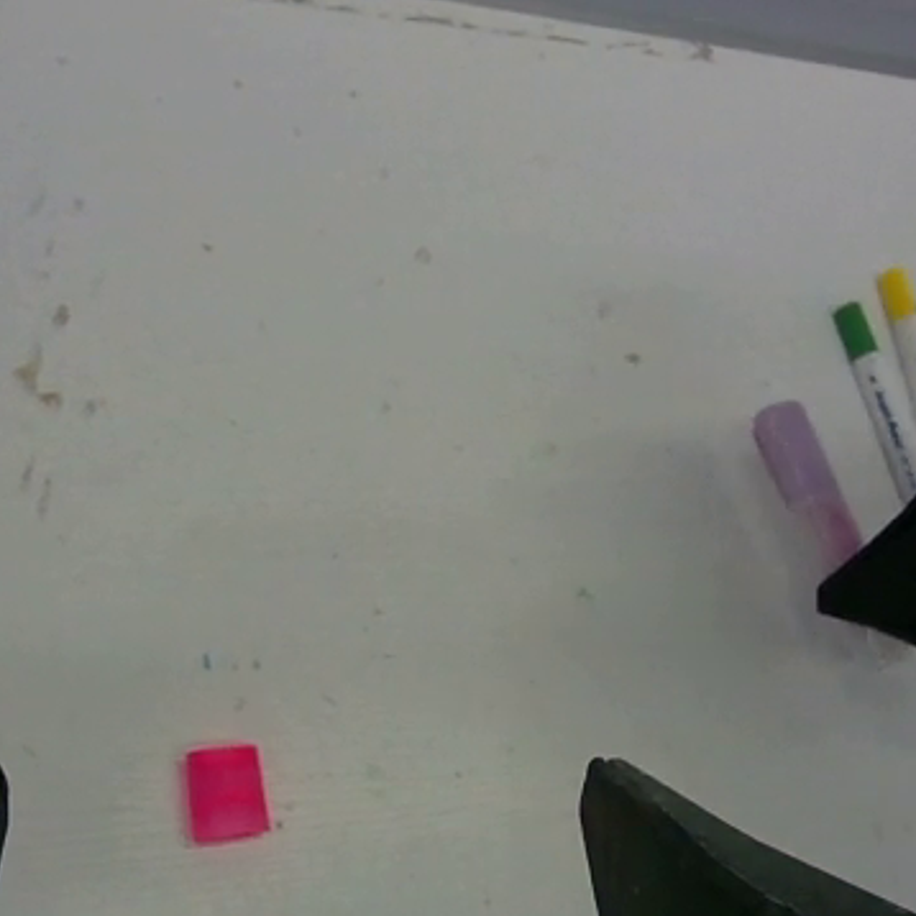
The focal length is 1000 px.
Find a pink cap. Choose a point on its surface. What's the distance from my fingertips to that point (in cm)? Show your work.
Where the fingertips would meet: at (305, 774), depth ~ 14.8 cm
Pink cap: at (223, 773), depth ~ 34.0 cm
Forward = object depth - fingertip depth = 34.0 - 14.8 = 19.2 cm
Right of the fingertips ~ -3.8 cm
Down from the fingertips ~ 3.2 cm
Total distance = sqrt(forward**2 + right**2 + down**2) = sqrt(19.2**2 + (-3.8)**2 + 3.2**2) = 19.8 cm
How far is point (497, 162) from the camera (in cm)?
47.9
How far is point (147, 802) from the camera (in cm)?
34.2
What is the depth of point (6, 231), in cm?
39.7
